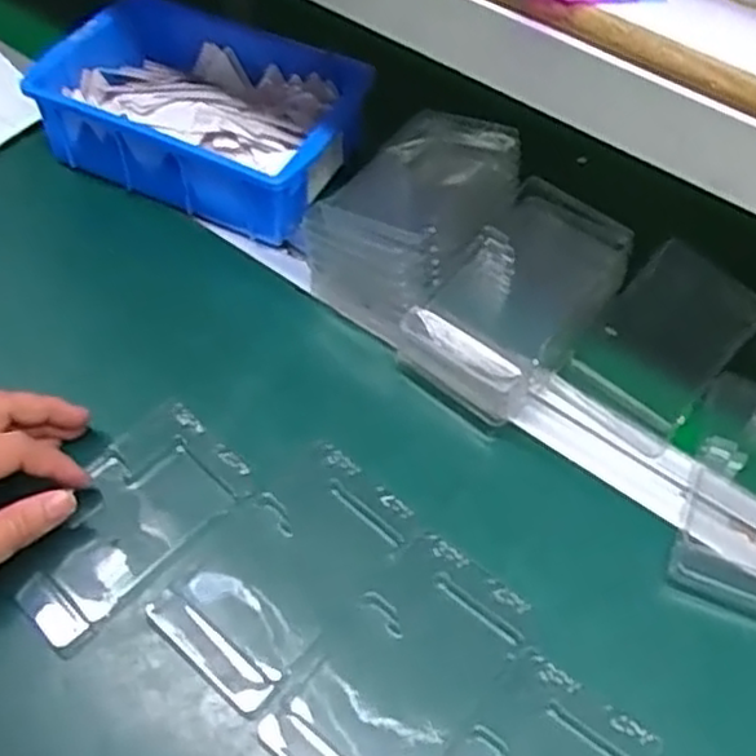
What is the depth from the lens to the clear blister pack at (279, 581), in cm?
43.7
